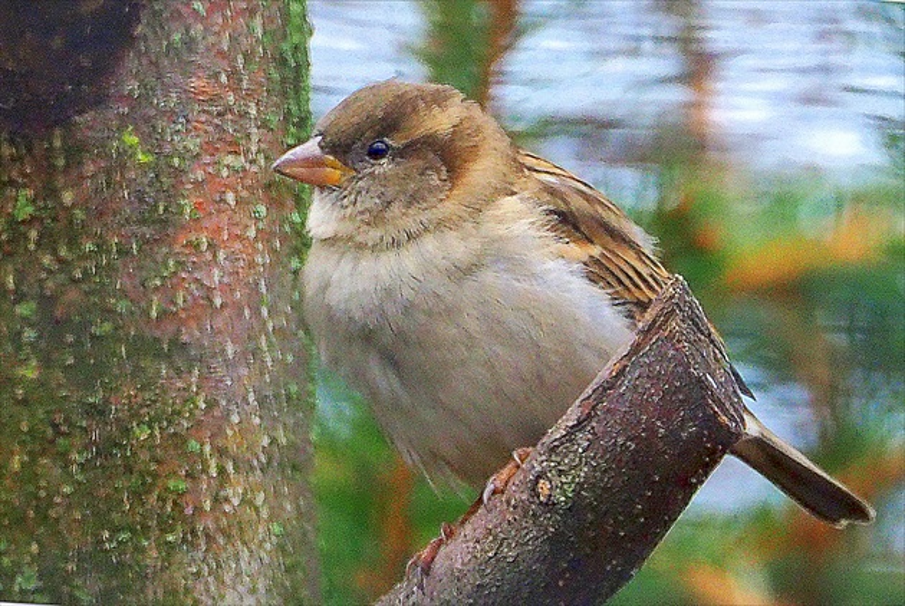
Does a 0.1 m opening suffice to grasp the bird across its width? yes
